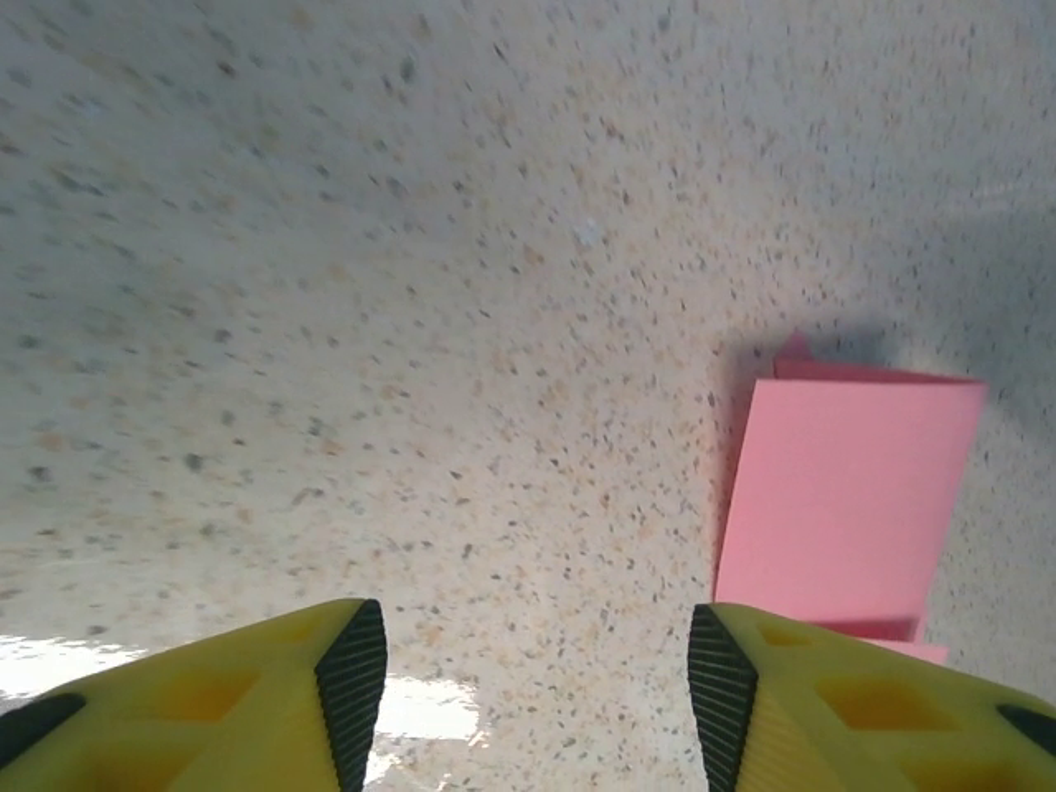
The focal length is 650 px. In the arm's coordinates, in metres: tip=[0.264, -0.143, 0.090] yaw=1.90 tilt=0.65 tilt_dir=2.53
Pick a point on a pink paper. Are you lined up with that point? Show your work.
Pink paper: pixel (855, 449)
Where the gripper would land if lowered straight down: (369, 501)
Gap right in the picture ≈ 0.165 m
Gap up in the picture ≈ 0.001 m
Picture right, in the arm's axes = (cos(yaw), sin(yaw)) = (cos(1.90), sin(1.90)) = (-0.323, 0.946)
Picture up, in the arm's axes = (-sin(yaw), cos(yaw)) = (-0.946, -0.323)
Move = gap right × picture right + gap up × picture up = 0.165 × (-0.323, 0.946) + 0.001 × (-0.946, -0.323) = (-0.054, 0.156) m
Target = tip + move = (0.264, -0.143) + (-0.054, 0.156) = (0.210, 0.013) m
Distance to move = √((-0.054)² + 0.156²) = 0.165 m
Lined up (within 0.02 m)? 0.165 ≥ 0.02, so no
